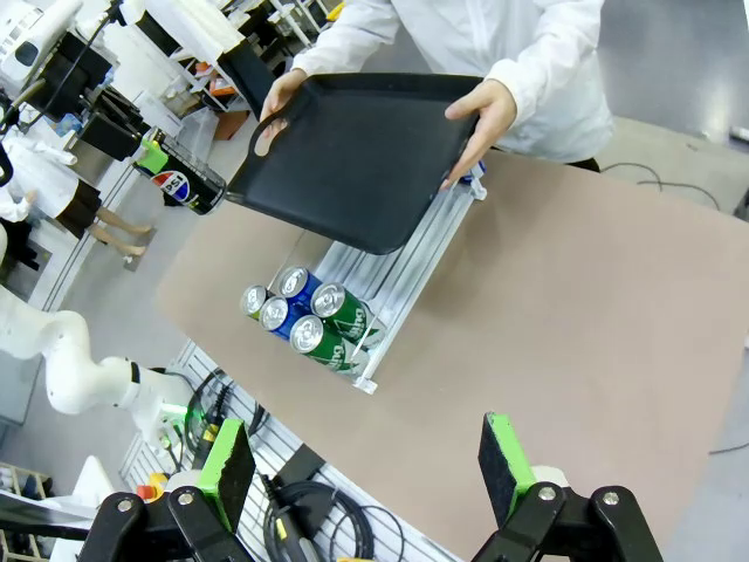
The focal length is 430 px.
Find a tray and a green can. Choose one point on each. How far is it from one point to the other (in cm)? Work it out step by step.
Tray: pixel (368, 146), depth ≈ 59.3 cm
Green can: pixel (313, 338), depth ≈ 54.0 cm
Offset in the image plane ≈ 27.8 cm
Depth offset = 59.3 − 54.0 = 5.3 cm
Total distance = √(offset in the image plane² + depth offset²) = √(27.8² + 5.3²) = 28.3 cm
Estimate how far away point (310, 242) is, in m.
0.829
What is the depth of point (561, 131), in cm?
72.6
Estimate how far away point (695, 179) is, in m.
1.343
